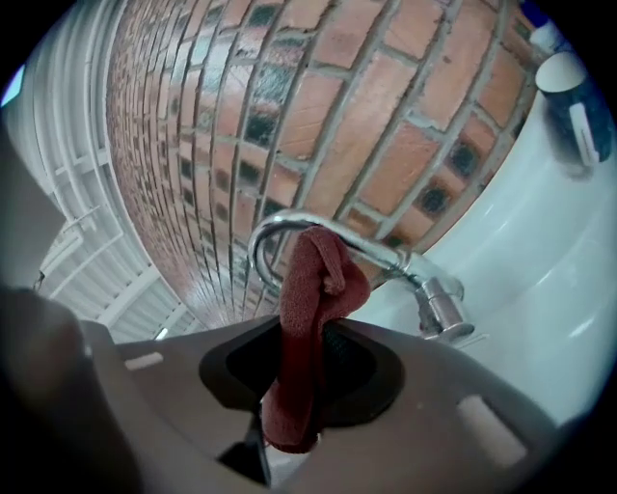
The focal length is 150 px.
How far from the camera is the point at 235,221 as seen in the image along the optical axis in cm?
28.2

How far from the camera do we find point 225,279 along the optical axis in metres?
0.516

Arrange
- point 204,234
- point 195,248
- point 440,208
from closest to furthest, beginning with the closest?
point 440,208 < point 204,234 < point 195,248

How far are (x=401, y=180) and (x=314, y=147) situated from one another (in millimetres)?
105

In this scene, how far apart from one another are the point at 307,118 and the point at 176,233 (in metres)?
0.669

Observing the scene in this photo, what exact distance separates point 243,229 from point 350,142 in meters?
0.248

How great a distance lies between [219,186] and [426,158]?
32.0 centimetres

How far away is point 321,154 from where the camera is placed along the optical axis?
0.153 m

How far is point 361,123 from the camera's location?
11.8cm

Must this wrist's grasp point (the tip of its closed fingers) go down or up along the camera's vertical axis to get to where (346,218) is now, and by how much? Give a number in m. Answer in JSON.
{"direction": "up", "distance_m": 0.089}

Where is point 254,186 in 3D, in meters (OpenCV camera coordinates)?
(-0.085, -0.093, 0.213)

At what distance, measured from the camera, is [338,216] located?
0.630ft

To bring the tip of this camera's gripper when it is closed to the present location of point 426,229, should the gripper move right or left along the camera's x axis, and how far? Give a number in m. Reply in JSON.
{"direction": "right", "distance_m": 0.153}

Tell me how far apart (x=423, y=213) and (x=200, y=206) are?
43.9 cm

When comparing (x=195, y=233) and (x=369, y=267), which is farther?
(x=195, y=233)

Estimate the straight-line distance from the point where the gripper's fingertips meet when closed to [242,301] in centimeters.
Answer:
59.1

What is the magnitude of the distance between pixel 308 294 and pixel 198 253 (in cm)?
58.9

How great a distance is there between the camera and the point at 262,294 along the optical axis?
1.461ft

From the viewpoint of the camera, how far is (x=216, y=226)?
1.058 ft

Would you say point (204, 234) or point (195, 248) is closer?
point (204, 234)

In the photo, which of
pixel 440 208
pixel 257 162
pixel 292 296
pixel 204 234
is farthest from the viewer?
pixel 204 234

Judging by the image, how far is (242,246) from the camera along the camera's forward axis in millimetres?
325

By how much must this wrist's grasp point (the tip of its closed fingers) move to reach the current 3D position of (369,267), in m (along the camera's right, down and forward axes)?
(0.089, -0.023, 0.080)

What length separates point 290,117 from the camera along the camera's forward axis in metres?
0.137

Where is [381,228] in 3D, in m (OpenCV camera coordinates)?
(0.094, -0.022, 0.177)

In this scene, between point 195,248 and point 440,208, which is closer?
point 440,208

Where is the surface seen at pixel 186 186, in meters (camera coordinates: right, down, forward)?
(-0.302, -0.145, 0.284)
